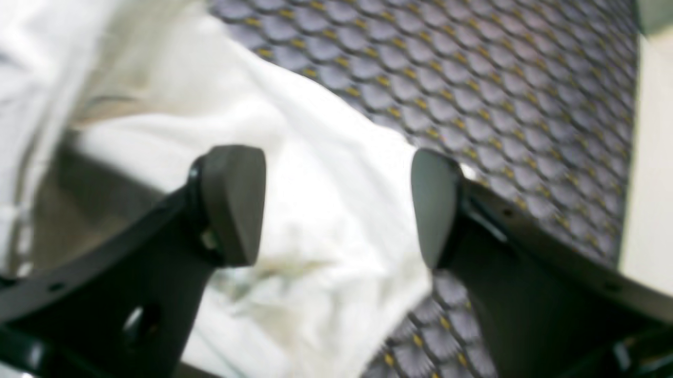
range to point [295, 254] ... 20 centimeters.
point [176, 169] depth value ... 19 centimeters.
true distance point [314, 247] to point [642, 205] ... 34 centimeters.
point [339, 257] camera depth ... 20 centimeters.
more distant: point [164, 347] or point [286, 265] ... Point [286, 265].
